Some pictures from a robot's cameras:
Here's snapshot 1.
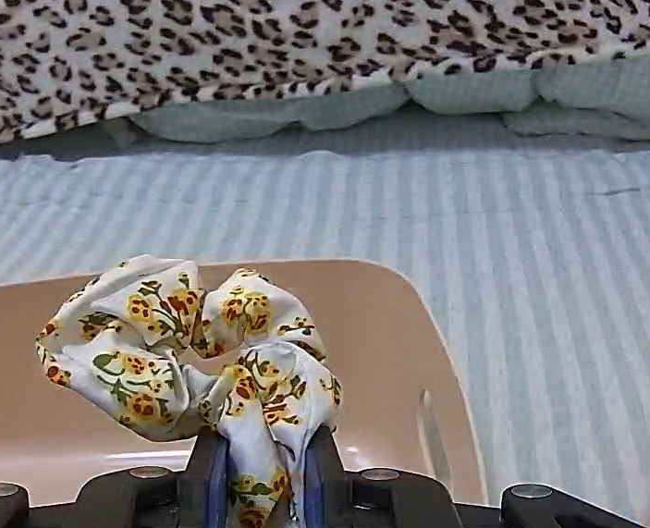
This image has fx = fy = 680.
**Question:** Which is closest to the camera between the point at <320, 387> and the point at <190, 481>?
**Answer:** The point at <190, 481>

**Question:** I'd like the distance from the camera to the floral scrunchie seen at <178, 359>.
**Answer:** 13.3 cm

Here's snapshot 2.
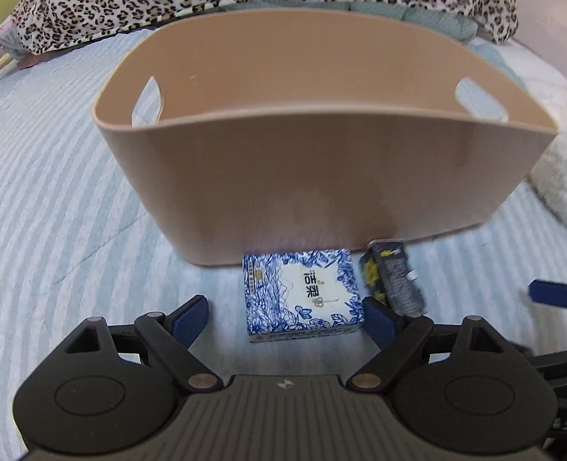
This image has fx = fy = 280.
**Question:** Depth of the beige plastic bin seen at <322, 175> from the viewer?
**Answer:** 10.5 cm

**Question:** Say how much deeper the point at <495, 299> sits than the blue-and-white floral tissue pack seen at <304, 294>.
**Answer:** 2.3 cm

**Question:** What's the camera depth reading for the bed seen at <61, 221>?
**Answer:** 18.0 cm

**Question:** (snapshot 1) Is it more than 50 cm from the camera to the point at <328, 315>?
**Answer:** No

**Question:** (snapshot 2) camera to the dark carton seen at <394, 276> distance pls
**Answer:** 15.1 cm

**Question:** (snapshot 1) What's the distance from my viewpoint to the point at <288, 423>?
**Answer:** 11.9 cm

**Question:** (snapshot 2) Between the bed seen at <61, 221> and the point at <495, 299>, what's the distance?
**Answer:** 35.8 cm

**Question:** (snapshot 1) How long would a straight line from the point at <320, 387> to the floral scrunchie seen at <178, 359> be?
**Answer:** 2.9 cm

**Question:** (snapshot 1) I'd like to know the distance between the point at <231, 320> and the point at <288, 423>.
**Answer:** 2.6 cm

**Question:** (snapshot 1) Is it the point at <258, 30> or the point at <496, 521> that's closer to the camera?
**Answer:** The point at <496, 521>

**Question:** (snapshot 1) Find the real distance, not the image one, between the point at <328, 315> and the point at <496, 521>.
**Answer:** 25.3 cm

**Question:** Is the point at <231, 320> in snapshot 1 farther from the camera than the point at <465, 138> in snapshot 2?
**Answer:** Yes

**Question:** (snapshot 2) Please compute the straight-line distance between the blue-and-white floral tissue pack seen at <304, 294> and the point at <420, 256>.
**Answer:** 9.9 cm

